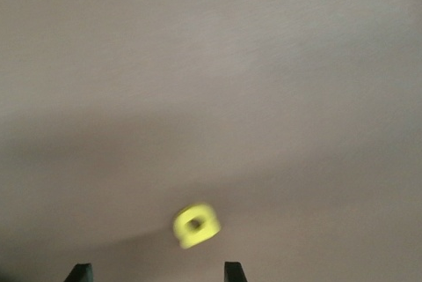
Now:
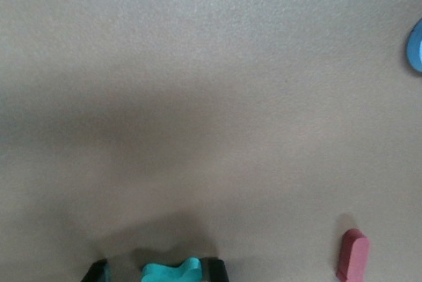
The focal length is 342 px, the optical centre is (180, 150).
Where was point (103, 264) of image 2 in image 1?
on the gripper
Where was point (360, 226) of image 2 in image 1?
out of view
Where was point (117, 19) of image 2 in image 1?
[375, 253]
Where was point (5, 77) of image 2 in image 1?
[320, 279]
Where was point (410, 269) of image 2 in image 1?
out of view
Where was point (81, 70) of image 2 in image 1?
[355, 275]
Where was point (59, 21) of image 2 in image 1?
[350, 254]
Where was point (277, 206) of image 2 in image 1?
out of view
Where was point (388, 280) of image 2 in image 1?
out of view
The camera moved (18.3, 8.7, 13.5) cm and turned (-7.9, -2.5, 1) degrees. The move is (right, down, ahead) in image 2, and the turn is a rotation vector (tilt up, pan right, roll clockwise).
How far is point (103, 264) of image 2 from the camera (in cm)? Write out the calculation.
Match in image 1: it moves with the camera, so can't triangulate
Estimated depth ≈ 15.1 cm
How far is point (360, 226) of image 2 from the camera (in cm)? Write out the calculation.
Match in image 1: out of view, so can't triangulate
Estimated depth ≈ 15.6 cm
